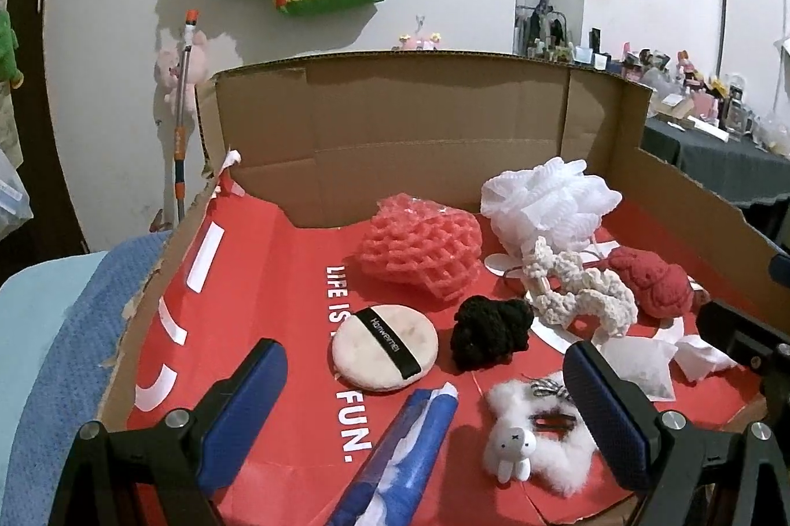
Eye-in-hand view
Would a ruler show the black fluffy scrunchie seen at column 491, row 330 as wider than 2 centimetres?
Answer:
Yes.
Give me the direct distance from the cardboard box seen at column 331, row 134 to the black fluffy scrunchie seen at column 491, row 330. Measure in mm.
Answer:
181 millimetres
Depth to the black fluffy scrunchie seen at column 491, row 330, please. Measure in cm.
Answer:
Depth: 16.0 centimetres.
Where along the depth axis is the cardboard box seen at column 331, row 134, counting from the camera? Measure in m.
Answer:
That's 0.251 metres.
